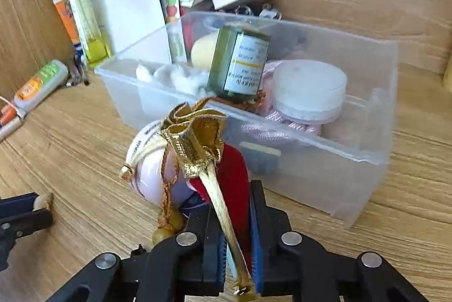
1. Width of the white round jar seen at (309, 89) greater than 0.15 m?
No
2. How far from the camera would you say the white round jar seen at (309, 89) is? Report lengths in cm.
I'd say 20.1 cm.
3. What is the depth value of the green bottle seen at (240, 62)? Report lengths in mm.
Somewhere near 187 mm.
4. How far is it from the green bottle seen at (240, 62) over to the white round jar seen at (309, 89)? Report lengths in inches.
My estimate is 2.4 in.
